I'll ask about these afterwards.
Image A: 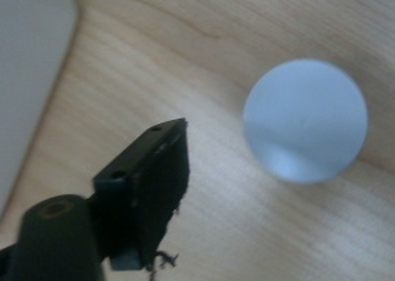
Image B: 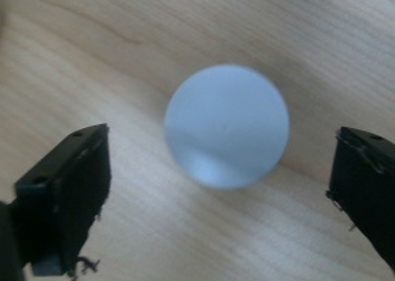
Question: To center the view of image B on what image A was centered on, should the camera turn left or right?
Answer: left

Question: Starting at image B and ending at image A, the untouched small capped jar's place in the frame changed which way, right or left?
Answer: right

